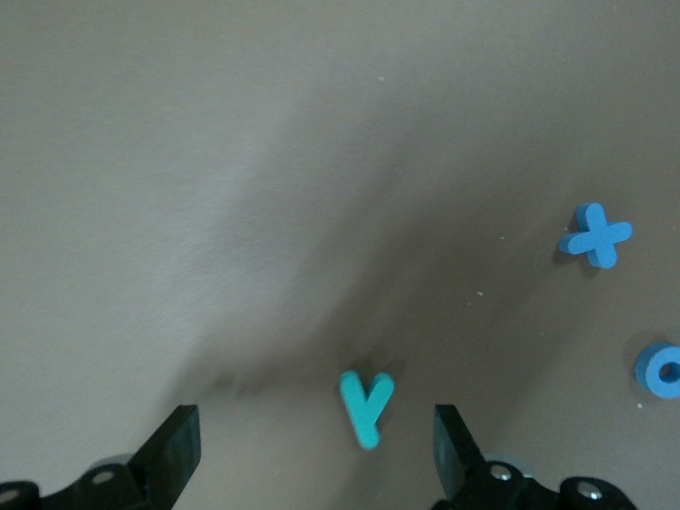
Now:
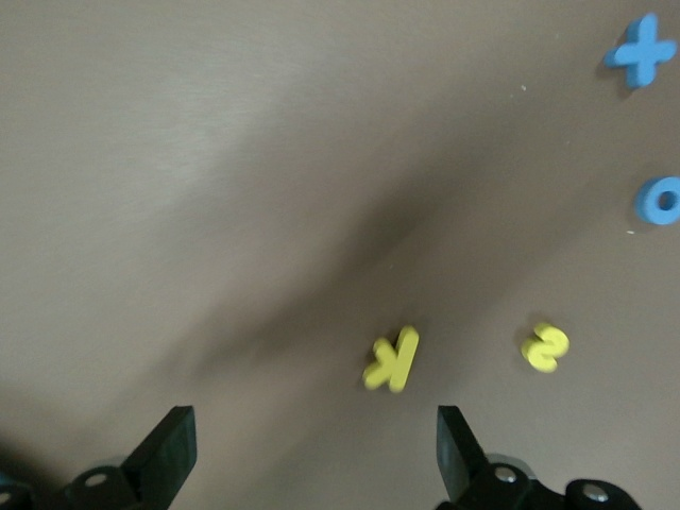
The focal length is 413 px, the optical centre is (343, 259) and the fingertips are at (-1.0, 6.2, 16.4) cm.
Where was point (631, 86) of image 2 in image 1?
[596, 266]
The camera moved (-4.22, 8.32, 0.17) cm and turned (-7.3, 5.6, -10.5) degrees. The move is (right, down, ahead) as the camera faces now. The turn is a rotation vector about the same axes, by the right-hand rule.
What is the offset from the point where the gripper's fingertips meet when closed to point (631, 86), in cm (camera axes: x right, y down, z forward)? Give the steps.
In image 1: (596, 266)
Lens distortion: small
Without the rotation = (596, 266) rotated by (7.3, -5.6, 10.5) degrees = (543, 255)
Shift in y = 255 - 86 = 169 px
Pixels from centre = 255 - 259 = -4 px
Depth = (focal length * move down - pixels from centre * move ahead) / shift = (413 * 8.32 - (-4) * 0.17) / 169 = (3436.16 - (-0.68)) / 169 = 3436.84 / 169 = 20.3 cm
Right of the camera ≈ 14.3 cm
Down from the camera ≈ -8.7 cm
Offset = (right, down, depth) - fingertips = (14.3, -8.7, 20.3) - (-1.0, 6.2, 16.4) = (15.3, -14.9, 3.9) cm
Between the fingers? no
